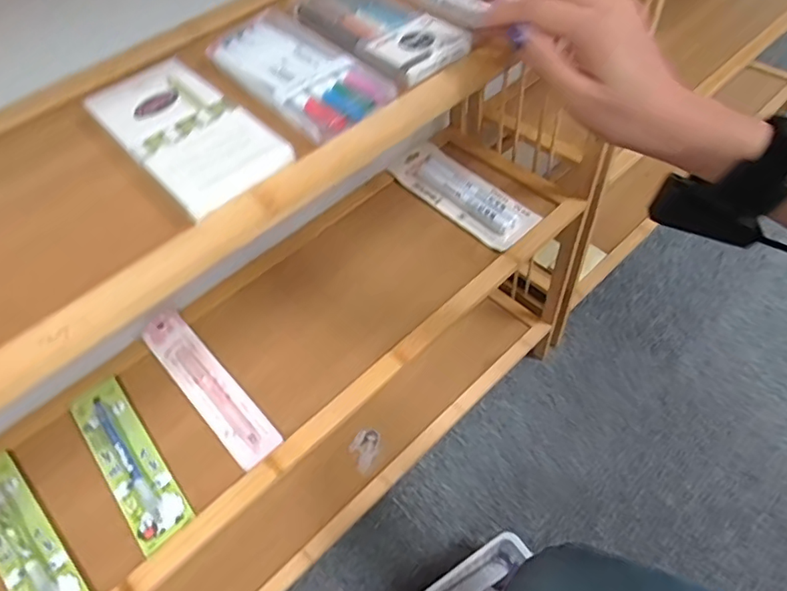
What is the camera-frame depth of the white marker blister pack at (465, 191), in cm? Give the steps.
Edges: (402, 156), (522, 237)
Actual size across the view ≈ 18.2 cm
Size in pixels = sqrt((522 - 402)^2 + (237 - 156)^2) = 145 px
Focal length ≈ 540 px
Depth = focal length * actual size / size in pixels = 540 * 18.2 / 145 = 67.8 cm
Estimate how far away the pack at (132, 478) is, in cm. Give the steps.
Edges: (88, 390), (168, 538)
Actual size across the view ≈ 15.8 cm
Size in pixels = sqrt((168 - 88)^2 + (538 - 390)^2) = 168 px
Depth = focal length * actual size / size in pixels = 540 * 15.8 / 168 = 50.8 cm
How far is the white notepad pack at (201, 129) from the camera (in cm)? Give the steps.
Edges: (84, 102), (294, 159)
Actual size across the view ≈ 13.5 cm
Size in pixels = sqrt((294 - 84)^2 + (159 - 102)^2) = 218 px
Depth = focal length * actual size / size in pixels = 540 * 13.5 / 218 = 33.4 cm
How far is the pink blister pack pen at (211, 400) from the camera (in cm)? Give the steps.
Edges: (151, 319), (265, 456)
Actual size across the view ≈ 18.0 cm
Size in pixels = sqrt((265 - 151)^2 + (456 - 319)^2) = 178 px
Depth = focal length * actual size / size in pixels = 540 * 18.0 / 178 = 54.6 cm
